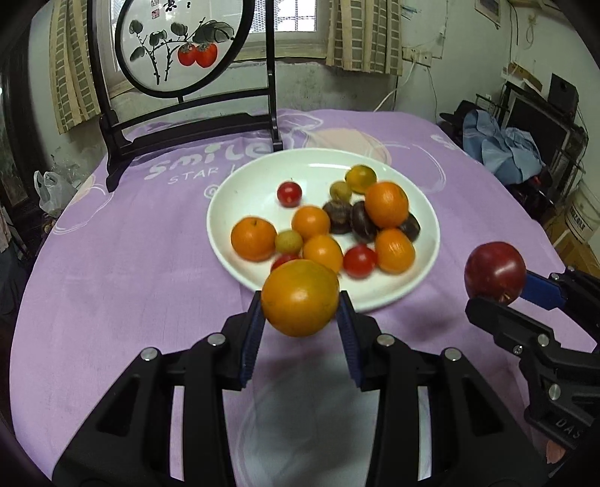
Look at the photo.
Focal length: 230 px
### From the camera's point of view, is the purple cloth or the pale round mat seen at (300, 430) farther away?
purple cloth

### Estimate how far from the lens the white plate is. [inches] Digits only.
11.1

### What's the grasp width for the orange-yellow fruit (inches)? Digits only.
1.4

### Report the depth value at the orange-yellow fruit. [inches] Digits only.
3.8

